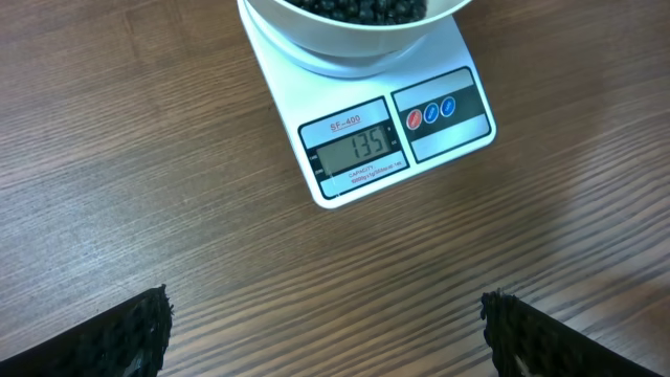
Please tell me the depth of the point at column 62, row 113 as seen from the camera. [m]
Its depth is about 0.235 m.
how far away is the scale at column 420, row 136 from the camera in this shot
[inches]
9.8 in, roughly.
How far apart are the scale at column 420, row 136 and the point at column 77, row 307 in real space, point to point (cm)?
26.2 cm
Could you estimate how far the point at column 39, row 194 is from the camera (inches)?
About 8.9 in from the camera.
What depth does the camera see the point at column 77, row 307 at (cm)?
The camera is 22.3 cm from the point at column 77, row 307.
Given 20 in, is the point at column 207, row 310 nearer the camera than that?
Yes
